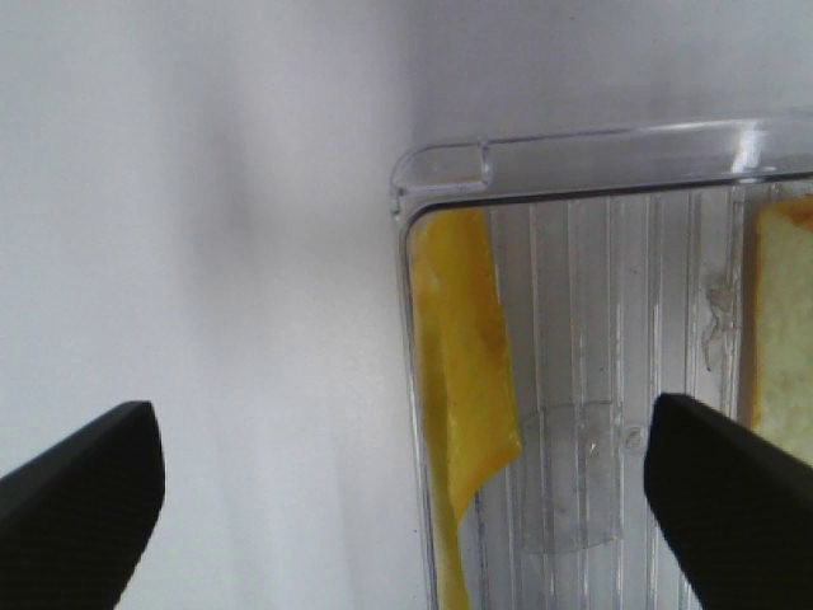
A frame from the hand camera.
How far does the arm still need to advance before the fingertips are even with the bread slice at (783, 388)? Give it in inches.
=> roughly 1.9 inches
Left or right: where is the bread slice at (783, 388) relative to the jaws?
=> right
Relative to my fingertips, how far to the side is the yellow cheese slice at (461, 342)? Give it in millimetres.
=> 15 millimetres to the right
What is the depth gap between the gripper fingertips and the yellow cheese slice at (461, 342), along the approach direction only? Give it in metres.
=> roughly 0.036 metres
